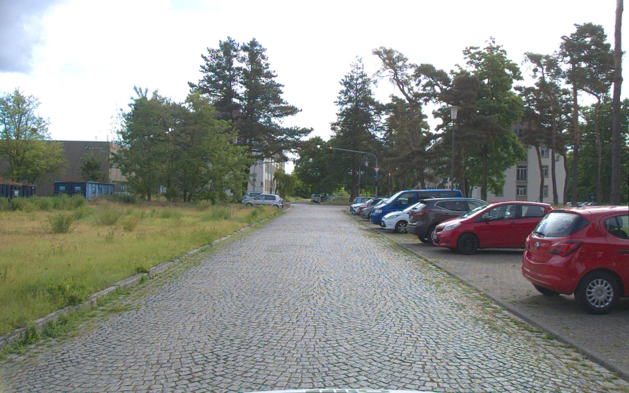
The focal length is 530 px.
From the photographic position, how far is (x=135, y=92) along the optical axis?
162 ft

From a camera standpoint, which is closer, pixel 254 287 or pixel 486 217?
pixel 254 287

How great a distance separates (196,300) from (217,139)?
45.8 m

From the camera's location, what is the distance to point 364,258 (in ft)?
44.3

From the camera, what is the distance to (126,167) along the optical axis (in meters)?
46.3

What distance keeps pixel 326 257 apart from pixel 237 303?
6.24 m

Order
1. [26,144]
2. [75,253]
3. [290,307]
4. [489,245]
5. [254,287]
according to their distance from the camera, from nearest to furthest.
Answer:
[290,307]
[254,287]
[75,253]
[489,245]
[26,144]

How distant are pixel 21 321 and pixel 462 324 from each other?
5.20m

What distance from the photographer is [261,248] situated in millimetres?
15715

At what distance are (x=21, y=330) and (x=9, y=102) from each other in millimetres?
75982

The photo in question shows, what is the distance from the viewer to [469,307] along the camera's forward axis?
7.95 m

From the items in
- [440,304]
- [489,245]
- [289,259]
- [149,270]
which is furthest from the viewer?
[489,245]

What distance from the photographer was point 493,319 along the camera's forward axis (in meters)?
7.12

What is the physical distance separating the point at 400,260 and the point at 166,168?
4134cm

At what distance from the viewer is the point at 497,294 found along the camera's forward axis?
9073 millimetres

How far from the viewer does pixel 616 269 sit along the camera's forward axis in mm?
7537

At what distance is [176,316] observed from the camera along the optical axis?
7.00 m

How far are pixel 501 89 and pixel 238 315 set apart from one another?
195ft

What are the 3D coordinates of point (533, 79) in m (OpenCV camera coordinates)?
(30.75, -15.61, 76.05)

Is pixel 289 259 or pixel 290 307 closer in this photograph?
pixel 290 307

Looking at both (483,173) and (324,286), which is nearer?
(324,286)

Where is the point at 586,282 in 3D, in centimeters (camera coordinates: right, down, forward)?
(380, 121, 755)

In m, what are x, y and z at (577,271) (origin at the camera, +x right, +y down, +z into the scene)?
(3.69, 1.07, 7.56)
